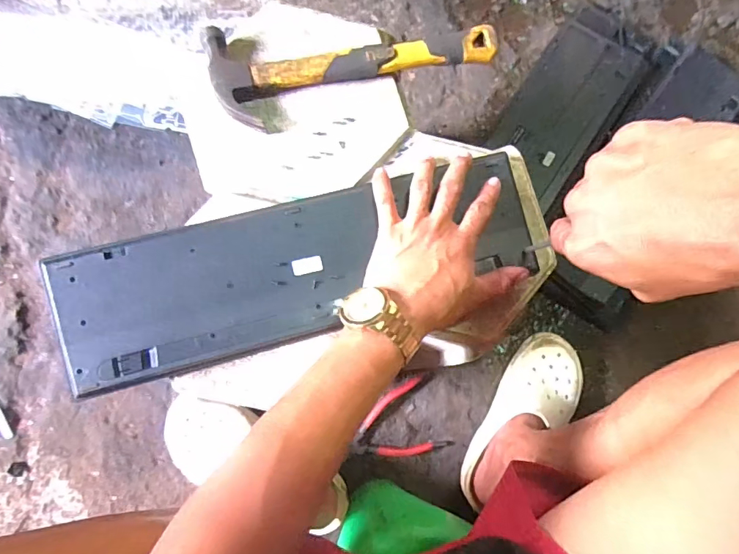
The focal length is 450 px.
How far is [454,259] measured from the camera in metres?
0.386

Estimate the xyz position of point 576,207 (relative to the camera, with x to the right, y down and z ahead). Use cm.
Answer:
(11.5, -3.9, 25.2)

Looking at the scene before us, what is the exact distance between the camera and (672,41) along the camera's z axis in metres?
0.753

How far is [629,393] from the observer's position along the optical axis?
405mm

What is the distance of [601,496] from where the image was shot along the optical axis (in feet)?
1.234

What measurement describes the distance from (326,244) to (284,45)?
0.198 metres

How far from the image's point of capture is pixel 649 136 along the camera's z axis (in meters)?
0.229

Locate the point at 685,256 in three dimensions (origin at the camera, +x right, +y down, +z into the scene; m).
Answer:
(0.147, -0.009, 0.211)

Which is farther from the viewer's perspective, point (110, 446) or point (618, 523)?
point (110, 446)

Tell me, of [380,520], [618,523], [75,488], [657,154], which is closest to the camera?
[657,154]

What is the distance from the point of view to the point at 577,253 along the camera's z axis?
0.256 meters

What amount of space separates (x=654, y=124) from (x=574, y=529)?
326 millimetres

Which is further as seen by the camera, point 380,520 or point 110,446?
point 110,446

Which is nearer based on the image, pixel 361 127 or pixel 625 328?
pixel 361 127

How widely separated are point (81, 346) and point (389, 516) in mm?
381

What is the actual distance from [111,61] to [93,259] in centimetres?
45.3

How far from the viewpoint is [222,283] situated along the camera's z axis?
1.311ft

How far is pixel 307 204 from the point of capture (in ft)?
1.367

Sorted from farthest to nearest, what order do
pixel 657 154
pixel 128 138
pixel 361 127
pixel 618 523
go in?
pixel 128 138
pixel 361 127
pixel 618 523
pixel 657 154

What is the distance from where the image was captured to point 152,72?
0.679 m

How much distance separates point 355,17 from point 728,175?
26.08 inches

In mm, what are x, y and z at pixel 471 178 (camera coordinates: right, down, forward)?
(96, -93, 429)

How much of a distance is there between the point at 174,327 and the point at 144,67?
1.611ft
